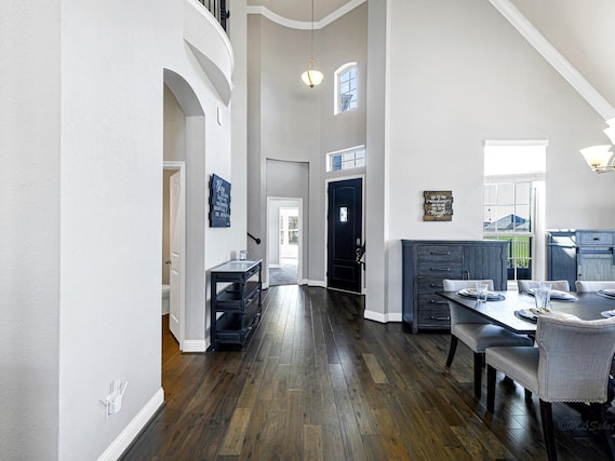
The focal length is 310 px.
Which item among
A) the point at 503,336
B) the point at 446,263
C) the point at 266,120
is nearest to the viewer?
the point at 503,336

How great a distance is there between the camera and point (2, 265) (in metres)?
1.31

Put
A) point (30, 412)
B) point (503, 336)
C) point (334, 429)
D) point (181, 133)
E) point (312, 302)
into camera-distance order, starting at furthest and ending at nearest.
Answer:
point (312, 302) > point (181, 133) > point (503, 336) > point (334, 429) > point (30, 412)

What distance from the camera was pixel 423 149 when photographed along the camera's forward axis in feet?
15.1

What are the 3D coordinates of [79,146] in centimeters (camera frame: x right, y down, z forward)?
(-108, -40, 143)

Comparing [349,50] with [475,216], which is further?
[349,50]

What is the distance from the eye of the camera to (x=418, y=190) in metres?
4.61

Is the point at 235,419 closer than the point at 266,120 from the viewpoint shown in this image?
Yes

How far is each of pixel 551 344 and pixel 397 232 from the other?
2.90 m

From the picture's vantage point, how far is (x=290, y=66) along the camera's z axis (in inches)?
274

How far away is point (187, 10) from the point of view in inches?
109

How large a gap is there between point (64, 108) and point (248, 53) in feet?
20.4

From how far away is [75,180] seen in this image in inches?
55.2

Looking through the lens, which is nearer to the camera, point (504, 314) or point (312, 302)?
point (504, 314)

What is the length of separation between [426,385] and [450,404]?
29 cm

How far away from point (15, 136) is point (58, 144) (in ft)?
0.58

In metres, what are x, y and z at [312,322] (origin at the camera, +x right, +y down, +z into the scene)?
(0.08, 1.34, 4.45)

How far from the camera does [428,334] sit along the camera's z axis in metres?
4.06

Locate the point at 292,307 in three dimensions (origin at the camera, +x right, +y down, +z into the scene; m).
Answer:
(-0.26, 1.33, 5.28)

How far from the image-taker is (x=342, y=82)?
22.2ft

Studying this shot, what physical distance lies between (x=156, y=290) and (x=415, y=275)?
10.5ft

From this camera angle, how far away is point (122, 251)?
180 centimetres

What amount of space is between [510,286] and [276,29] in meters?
6.90
